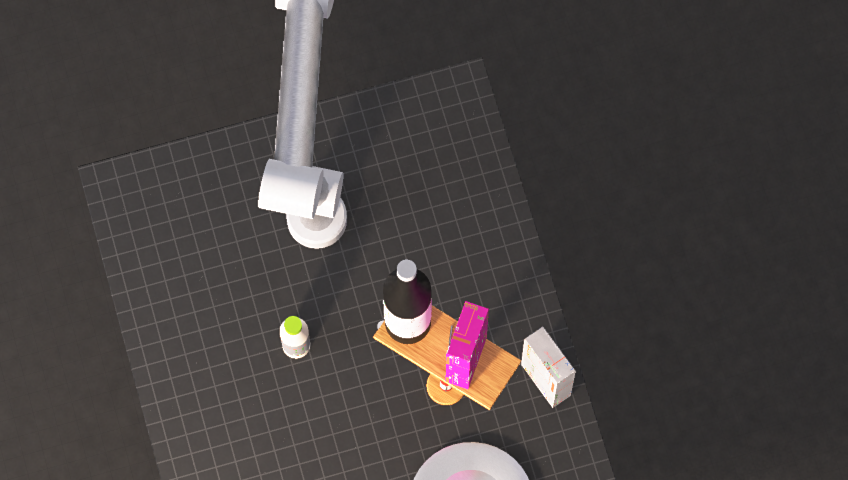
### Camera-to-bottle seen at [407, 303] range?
4.30 m

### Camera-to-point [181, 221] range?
4.82 m

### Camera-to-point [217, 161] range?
4.85 m

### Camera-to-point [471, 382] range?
4.48 m

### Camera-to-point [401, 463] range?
4.69 m

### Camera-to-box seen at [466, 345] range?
4.31 m

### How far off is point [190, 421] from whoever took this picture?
4.71 m

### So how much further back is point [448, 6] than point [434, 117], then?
0.87 m

